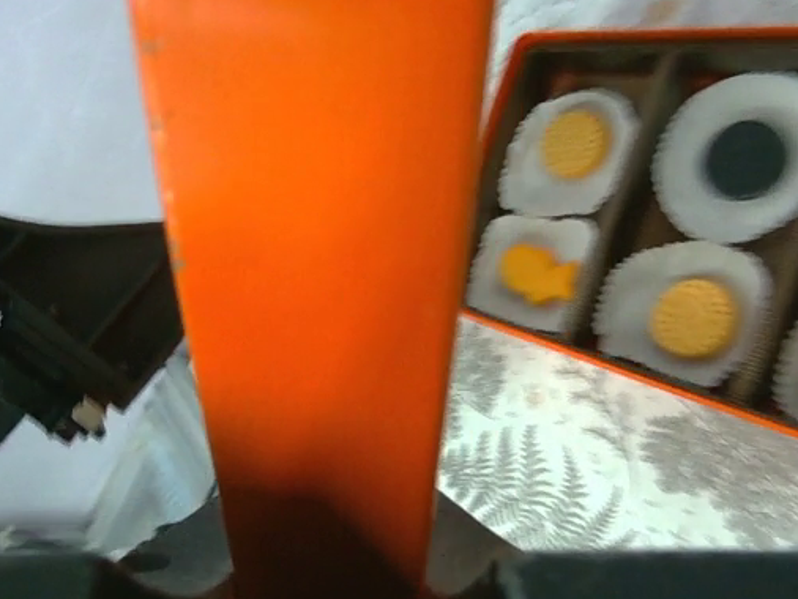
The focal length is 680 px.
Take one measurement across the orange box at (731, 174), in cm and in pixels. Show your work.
Actual span ≈ 22.7 cm
Edge pixels: (731, 29), (731, 413)
Apparent span = 413 - 29 = 384 px
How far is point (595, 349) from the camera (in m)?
0.448
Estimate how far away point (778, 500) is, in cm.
36.8
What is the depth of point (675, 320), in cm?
41.1
